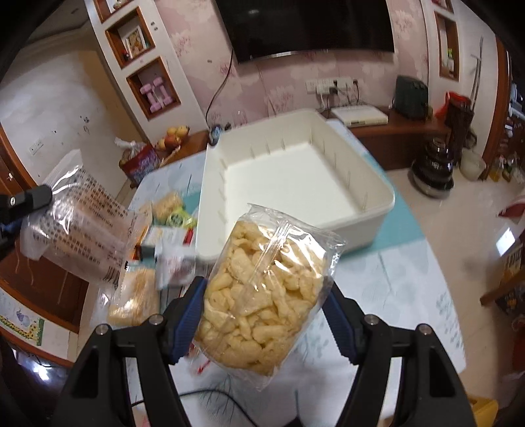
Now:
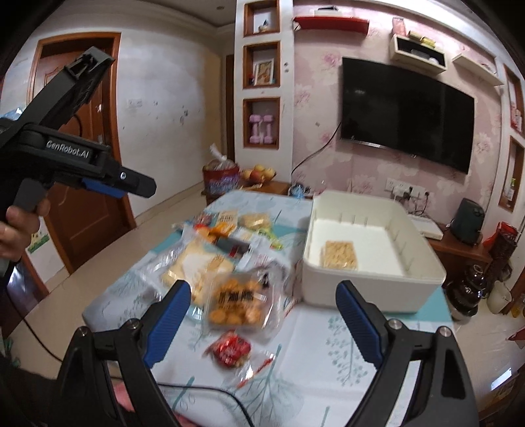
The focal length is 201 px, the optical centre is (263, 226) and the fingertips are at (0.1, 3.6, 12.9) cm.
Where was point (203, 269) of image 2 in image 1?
[132, 294]
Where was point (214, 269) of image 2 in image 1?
[141, 289]
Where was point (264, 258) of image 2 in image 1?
[174, 261]
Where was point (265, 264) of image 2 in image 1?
[178, 267]
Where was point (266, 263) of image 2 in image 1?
[178, 265]
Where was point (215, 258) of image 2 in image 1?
[138, 276]
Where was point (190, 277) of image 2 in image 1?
[127, 306]
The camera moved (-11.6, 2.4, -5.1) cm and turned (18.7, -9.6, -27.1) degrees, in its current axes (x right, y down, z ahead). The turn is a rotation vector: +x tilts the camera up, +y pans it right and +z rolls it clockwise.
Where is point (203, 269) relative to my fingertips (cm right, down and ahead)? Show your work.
Match in image 1: (132, 294)
Lens distortion: too large to triangulate
Estimated depth: about 31.3 cm
Right of the camera: about -9.8 cm
Down from the camera: about 7.1 cm
Offset = (right, down, depth) - fingertips = (-9.8, 7.1, 31.3) - (0.1, 3.6, 12.9) = (-9.9, 3.5, 18.4) cm
Would the fingertips close on that exact spot? no
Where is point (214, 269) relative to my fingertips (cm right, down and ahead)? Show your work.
Match in image 1: (141, 289)
Lens distortion: too large to triangulate
Estimated depth: about 32.4 cm
Right of the camera: about -8.2 cm
Down from the camera: about 7.3 cm
Offset = (right, down, depth) - fingertips = (-8.2, 7.3, 32.4) - (0.1, 3.6, 12.9) = (-8.3, 3.7, 19.5) cm
Would the fingertips close on that exact spot? no
